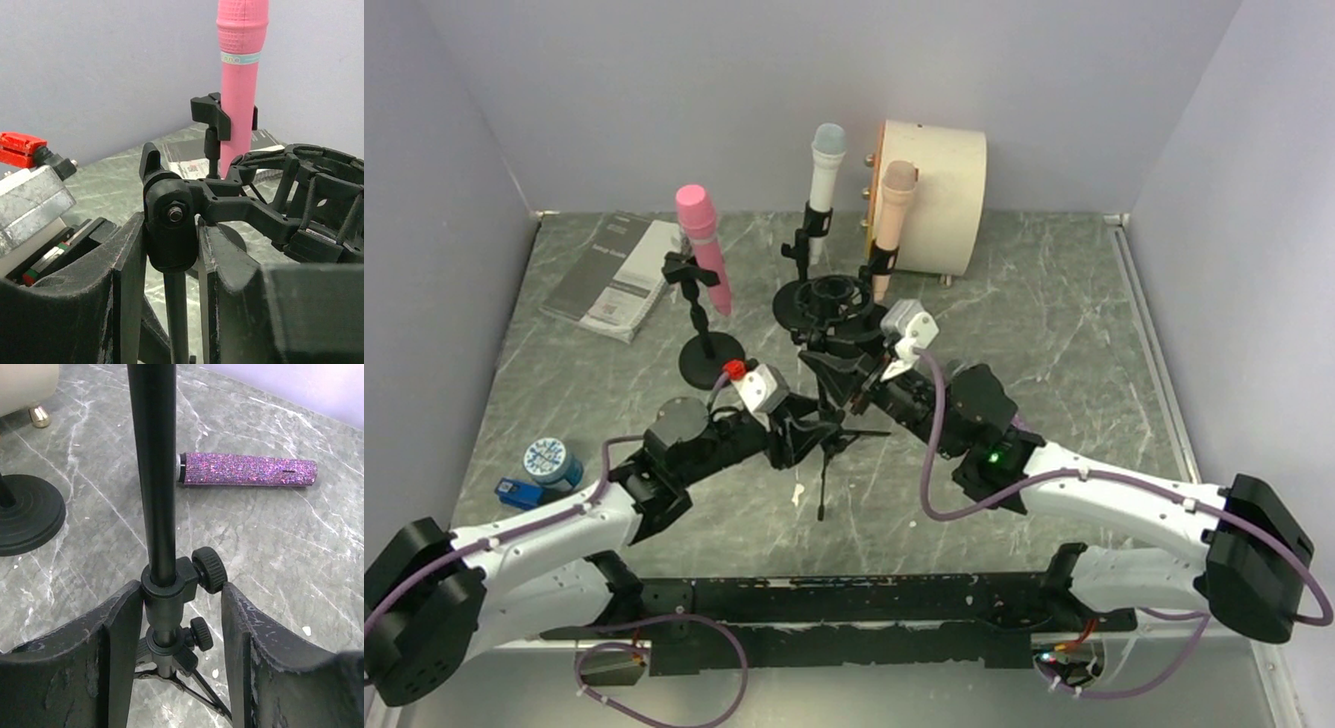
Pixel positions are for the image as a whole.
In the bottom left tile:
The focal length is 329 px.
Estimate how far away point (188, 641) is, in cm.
17.7
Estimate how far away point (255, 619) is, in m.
0.10
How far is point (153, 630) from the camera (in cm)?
16.3
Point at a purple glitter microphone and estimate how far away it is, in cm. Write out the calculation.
Position in the image: (246, 471)
Edges: (248, 456), (248, 485)
Size in the image = 485 - 456 = 29 px
Real size ≈ 3.8 cm
Distance = focal length · real size / size in the image = 329 · 3.8 / 29 = 43.1 cm
